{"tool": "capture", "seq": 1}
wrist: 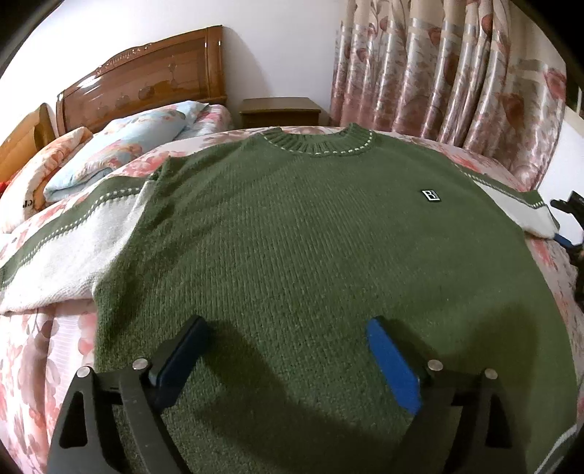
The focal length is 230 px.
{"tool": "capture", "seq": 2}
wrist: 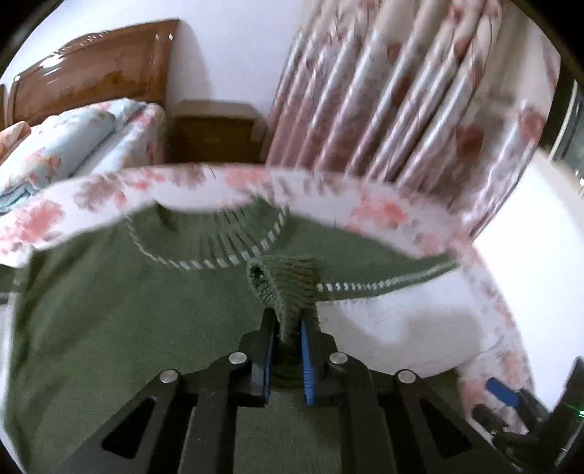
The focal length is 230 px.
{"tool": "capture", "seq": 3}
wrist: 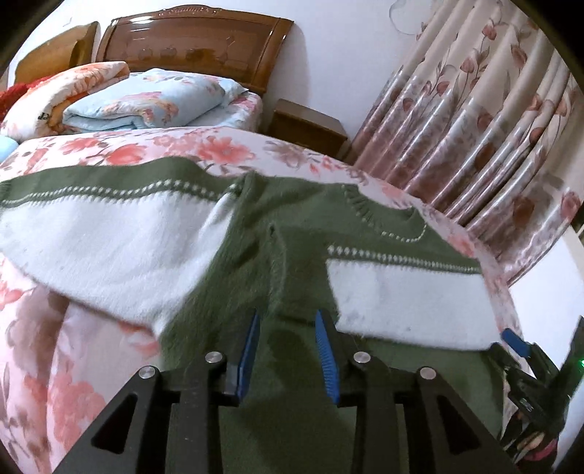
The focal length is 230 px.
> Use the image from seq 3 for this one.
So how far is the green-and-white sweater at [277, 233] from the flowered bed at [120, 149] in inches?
8.8 inches
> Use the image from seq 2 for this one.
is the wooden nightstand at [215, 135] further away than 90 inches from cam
no
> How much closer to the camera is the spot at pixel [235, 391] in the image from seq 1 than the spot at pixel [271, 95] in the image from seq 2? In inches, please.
46.1 inches
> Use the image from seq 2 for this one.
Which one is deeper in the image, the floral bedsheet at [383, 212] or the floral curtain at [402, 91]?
the floral curtain
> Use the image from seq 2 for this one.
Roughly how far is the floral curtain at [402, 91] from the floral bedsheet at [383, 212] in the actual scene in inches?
15.0 inches
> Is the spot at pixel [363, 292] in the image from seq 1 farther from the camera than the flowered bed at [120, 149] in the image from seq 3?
no
